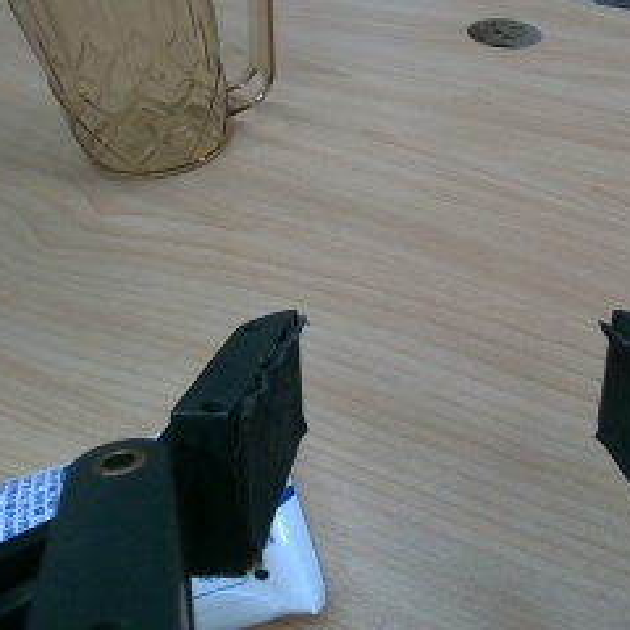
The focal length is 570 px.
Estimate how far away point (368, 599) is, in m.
0.139
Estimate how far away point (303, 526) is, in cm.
14.2
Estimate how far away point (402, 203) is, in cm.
24.8
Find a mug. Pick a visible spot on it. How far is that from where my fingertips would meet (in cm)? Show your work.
Where the fingertips would meet: at (448, 347), depth: about 11.2 cm
Mug: at (127, 51), depth: about 22.4 cm
Forward = object depth - fingertip depth = 22.4 - 11.2 = 11.2 cm
Right of the fingertips: about -11.8 cm
Down from the fingertips: about -11.1 cm
Distance = sqrt(forward^2 + right^2 + down^2) = sqrt(11.2^2 + (-11.8)^2 + (-11.1)^2) = 19.7 cm
